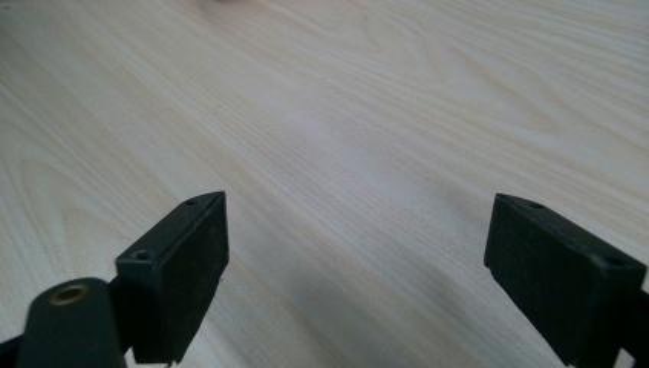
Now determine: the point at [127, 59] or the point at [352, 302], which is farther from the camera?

The point at [127, 59] is more distant.

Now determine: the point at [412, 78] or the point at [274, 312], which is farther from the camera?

The point at [412, 78] is more distant.

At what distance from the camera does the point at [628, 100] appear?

Around 15 centimeters.

